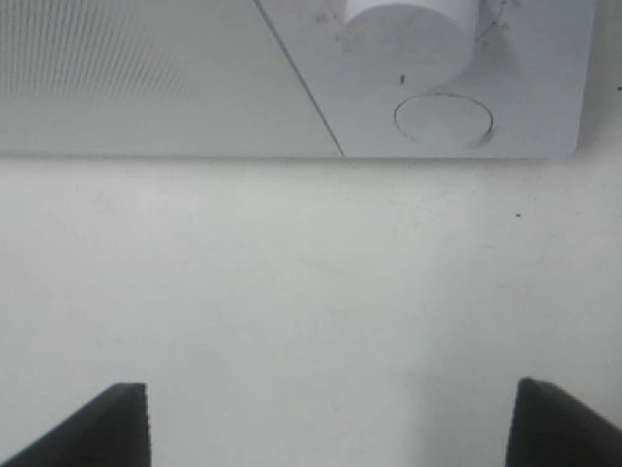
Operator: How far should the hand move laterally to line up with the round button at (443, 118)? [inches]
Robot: Right: 1.8 inches
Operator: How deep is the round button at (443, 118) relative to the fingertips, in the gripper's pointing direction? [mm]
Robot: Roughly 132 millimetres
